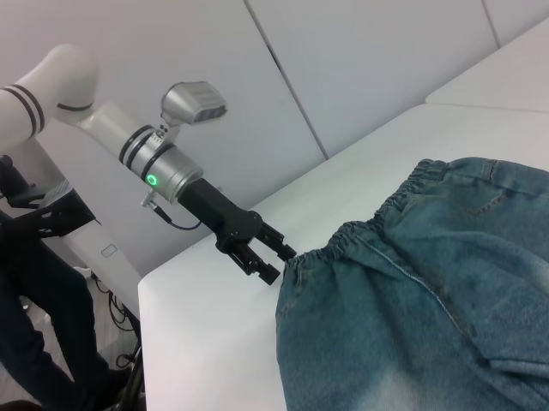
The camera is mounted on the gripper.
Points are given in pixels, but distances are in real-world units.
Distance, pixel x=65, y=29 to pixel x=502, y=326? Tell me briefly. Around 70.2 cm, point to point.
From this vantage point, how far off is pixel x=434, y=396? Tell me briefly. Close to 36.8 cm.
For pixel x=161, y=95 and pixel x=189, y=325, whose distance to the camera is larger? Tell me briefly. Pixel x=161, y=95 is the farther one.
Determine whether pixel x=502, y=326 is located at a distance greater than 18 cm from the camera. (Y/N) Y
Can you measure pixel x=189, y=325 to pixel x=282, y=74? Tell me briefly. They're about 45.4 cm apart.
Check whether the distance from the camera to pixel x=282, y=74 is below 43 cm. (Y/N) N
